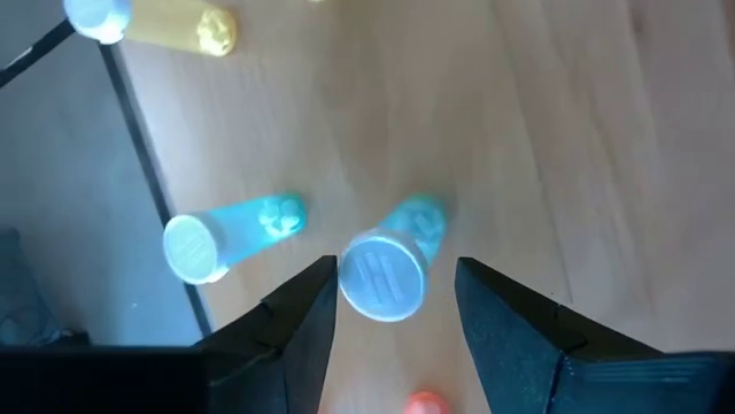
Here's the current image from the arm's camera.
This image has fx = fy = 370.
Q: Suppose I flip the picture like a mirror. Where does the yellow bottle @ (161,23) land relative to the green bottle @ (386,273): left or right? Answer in JSON.
A: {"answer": "right"}
Q: After rotating the frame by 180°, which direction from the green bottle @ (386,273), left or right, would you look to find the yellow bottle @ (161,23)? Answer in JSON.
A: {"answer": "right"}
Q: For a time-of-flight sensor at the lens, would the yellow bottle @ (161,23) or the green bottle @ (386,273) return its echo later? Answer the yellow bottle @ (161,23) or the green bottle @ (386,273). Answer in JSON.
A: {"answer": "the yellow bottle"}
Q: Should the photographer's focus distance for the green bottle @ (386,273) be set nearer or farther compared with that for the yellow bottle @ (161,23)? Answer in JSON.
A: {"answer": "nearer"}
